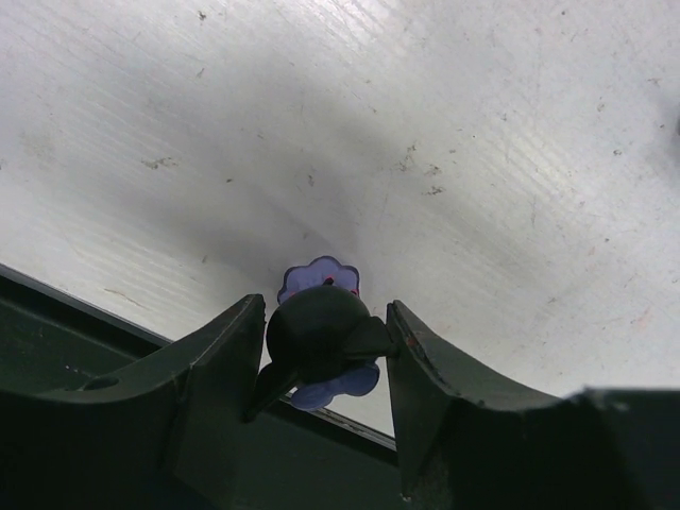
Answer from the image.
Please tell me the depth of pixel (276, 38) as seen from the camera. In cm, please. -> 12.8 cm
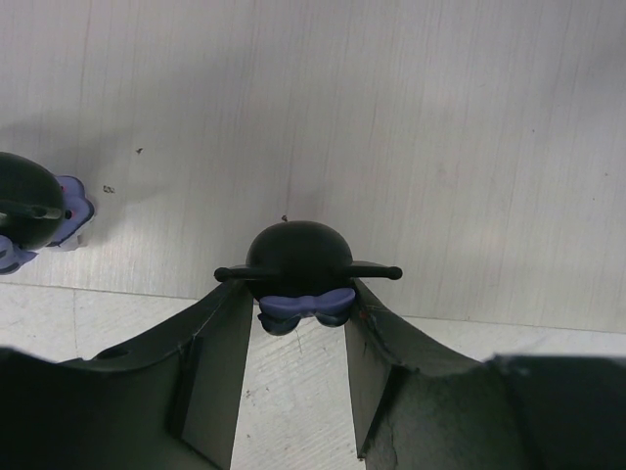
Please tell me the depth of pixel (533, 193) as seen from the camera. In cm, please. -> 19.3 cm
